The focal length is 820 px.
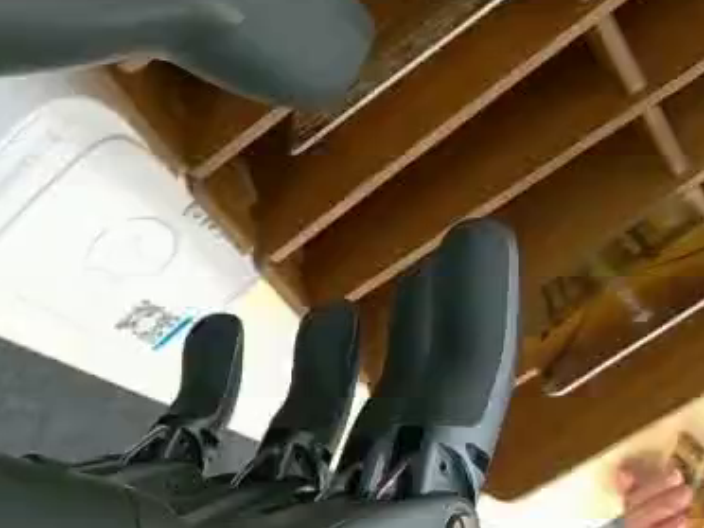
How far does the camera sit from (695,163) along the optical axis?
0.684ft

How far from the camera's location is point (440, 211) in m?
0.218

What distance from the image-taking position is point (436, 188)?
0.732 feet

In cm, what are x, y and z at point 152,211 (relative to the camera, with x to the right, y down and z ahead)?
(-6.6, -1.7, 27.7)

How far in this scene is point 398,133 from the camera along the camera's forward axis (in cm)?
20.7

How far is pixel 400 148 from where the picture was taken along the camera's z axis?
20.4 centimetres

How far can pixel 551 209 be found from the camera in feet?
0.746

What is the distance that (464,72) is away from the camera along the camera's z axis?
203mm

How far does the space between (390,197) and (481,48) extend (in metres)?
0.048

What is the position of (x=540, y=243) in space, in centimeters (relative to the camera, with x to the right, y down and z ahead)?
(5.2, -0.5, 22.4)

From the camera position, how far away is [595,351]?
19.7 centimetres
